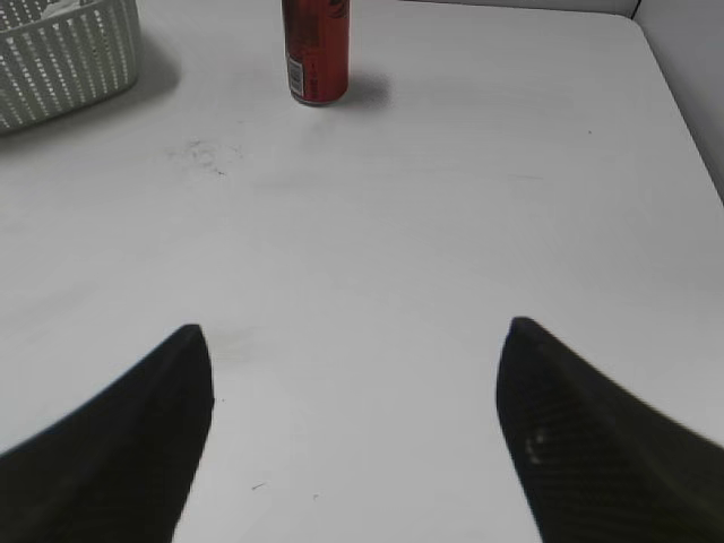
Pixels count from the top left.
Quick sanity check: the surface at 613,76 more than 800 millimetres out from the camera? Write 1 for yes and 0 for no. 0
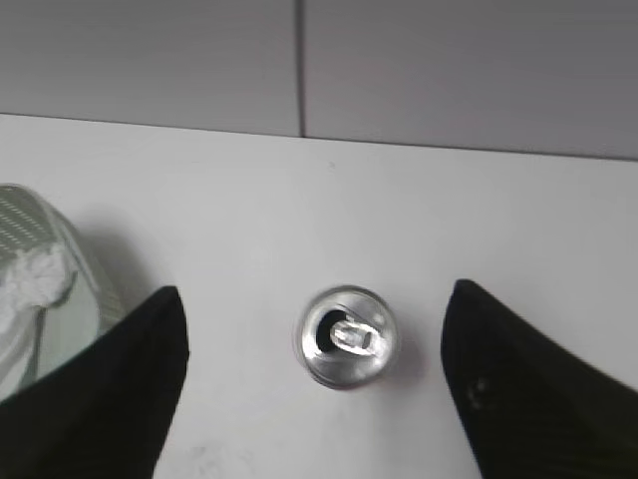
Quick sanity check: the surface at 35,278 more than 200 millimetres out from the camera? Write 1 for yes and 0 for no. 1
